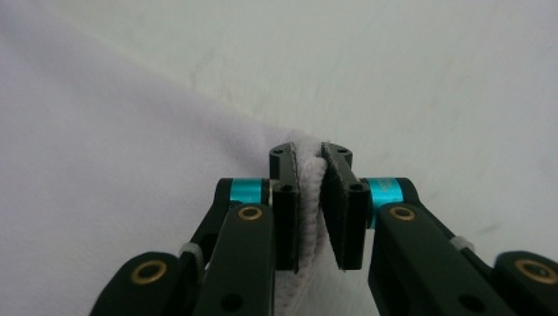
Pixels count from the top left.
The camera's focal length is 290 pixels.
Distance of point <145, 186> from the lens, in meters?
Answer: 0.141 meters
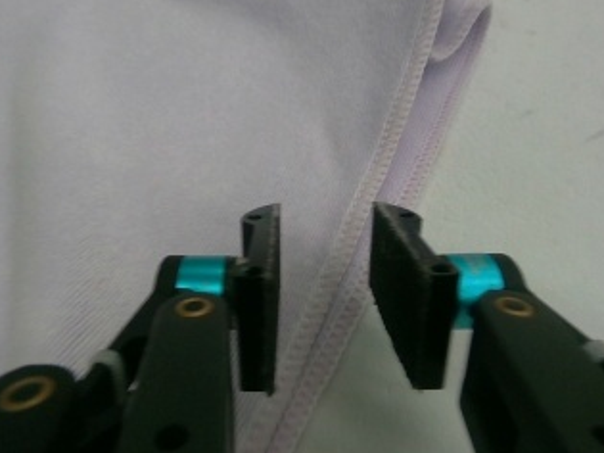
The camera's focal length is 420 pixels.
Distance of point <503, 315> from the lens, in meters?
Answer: 0.067 meters
